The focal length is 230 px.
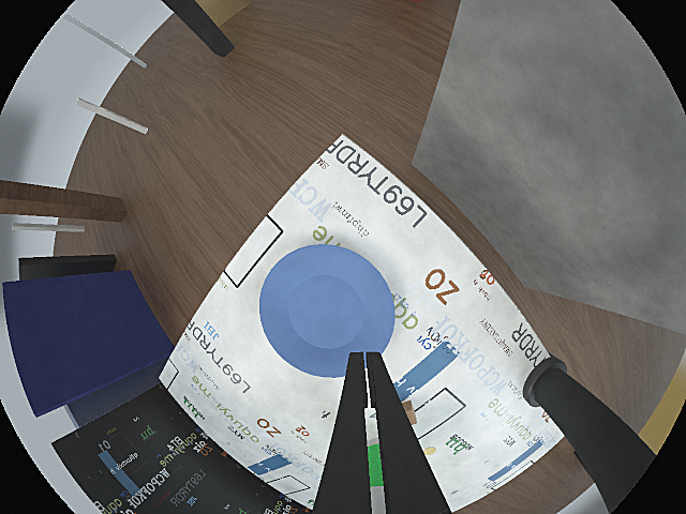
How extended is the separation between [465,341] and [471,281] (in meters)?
0.08

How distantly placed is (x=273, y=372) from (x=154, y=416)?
423 millimetres

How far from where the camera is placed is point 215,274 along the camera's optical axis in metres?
1.08

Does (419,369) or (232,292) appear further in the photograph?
(232,292)

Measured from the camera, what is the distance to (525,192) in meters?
0.44

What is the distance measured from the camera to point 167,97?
1.16 meters

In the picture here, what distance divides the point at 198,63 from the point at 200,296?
5.839 ft

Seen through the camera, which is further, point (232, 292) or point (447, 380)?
point (232, 292)

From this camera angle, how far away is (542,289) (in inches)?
27.04

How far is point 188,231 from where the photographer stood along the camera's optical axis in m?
1.11

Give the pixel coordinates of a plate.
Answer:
(326,308)

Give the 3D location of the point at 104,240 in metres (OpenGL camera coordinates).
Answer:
(-2.213, 0.154, -1.319)

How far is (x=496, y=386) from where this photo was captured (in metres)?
0.26

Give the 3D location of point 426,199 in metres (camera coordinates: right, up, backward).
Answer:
(0.351, 0.242, -0.913)

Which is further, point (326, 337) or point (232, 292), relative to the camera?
point (232, 292)

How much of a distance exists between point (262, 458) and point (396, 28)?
6.416 ft

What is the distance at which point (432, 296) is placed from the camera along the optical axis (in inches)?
10.82

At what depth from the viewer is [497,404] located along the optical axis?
25.9cm

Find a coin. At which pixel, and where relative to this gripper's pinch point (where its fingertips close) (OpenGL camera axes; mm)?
[430,451], offset (139, -285, -172)
